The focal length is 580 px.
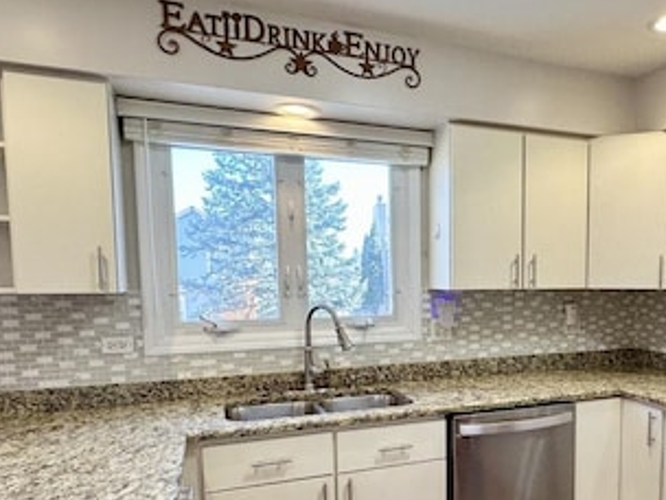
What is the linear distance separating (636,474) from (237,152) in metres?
2.27

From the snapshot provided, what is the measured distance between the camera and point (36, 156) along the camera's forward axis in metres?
2.26

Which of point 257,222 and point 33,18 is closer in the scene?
point 33,18

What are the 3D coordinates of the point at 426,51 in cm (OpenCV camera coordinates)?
(43, -82, 254)

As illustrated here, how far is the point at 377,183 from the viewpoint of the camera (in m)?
2.90

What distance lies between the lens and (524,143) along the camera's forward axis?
105 inches

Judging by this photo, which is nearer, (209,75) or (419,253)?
(209,75)

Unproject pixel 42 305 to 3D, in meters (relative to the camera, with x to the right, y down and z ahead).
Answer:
(-1.05, 0.24, 2.50)

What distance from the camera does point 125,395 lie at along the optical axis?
2.51m

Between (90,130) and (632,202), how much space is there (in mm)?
2247

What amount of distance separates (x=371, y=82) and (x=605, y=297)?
1733mm

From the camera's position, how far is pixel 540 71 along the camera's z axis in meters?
2.66

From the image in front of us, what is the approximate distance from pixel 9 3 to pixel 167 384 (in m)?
1.40

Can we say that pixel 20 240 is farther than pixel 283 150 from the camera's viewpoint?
No

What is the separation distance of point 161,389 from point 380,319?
100 centimetres

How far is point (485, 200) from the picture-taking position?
263cm

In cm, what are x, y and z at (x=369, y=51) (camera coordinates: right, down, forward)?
(18, -78, 247)

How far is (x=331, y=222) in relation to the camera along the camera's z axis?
9.29 ft

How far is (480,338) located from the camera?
287 centimetres

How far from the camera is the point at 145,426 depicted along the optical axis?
211 centimetres

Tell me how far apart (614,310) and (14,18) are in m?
2.88
